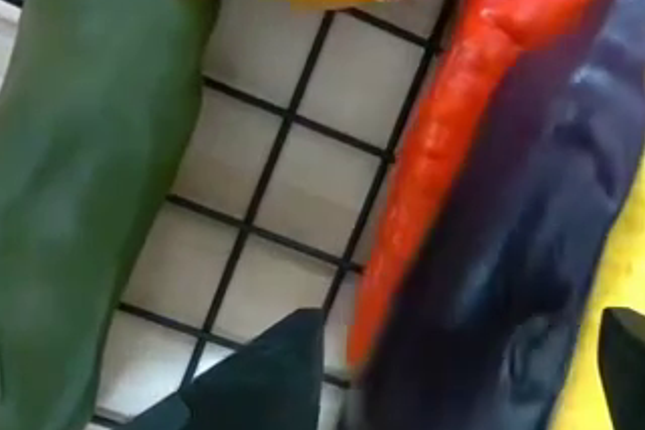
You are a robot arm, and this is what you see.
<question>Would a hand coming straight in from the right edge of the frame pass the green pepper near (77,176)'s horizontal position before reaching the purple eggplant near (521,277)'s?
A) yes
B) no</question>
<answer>B</answer>
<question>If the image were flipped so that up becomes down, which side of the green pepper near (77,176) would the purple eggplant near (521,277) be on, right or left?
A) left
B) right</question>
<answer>B</answer>
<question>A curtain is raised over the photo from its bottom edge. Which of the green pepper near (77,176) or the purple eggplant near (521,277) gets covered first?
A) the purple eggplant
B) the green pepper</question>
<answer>A</answer>
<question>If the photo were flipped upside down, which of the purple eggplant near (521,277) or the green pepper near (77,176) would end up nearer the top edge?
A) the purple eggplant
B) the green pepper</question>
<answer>A</answer>
